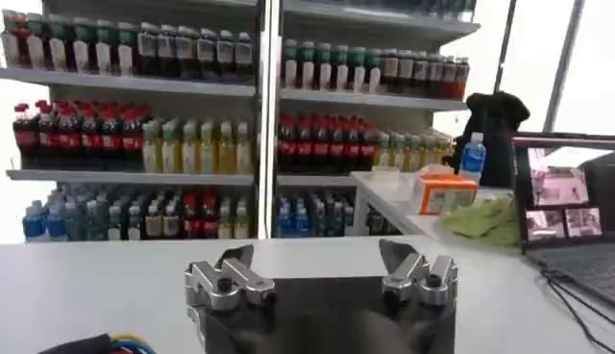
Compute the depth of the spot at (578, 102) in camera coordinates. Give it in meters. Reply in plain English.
Close to 2.09 m.
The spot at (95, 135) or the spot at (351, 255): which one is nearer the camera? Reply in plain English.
I'd say the spot at (351, 255).
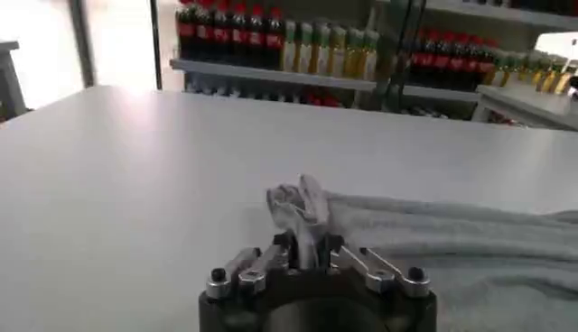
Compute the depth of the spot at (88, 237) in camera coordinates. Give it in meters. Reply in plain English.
Close to 0.21 m.
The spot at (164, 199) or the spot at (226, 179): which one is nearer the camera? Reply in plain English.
I'd say the spot at (164, 199).
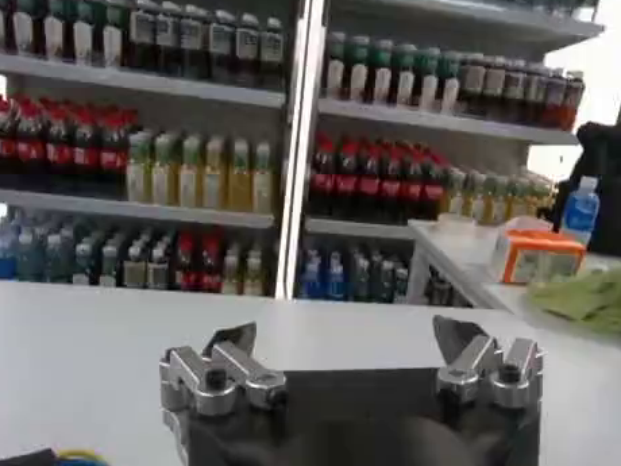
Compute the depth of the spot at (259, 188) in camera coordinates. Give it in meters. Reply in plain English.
Close to 1.36 m.
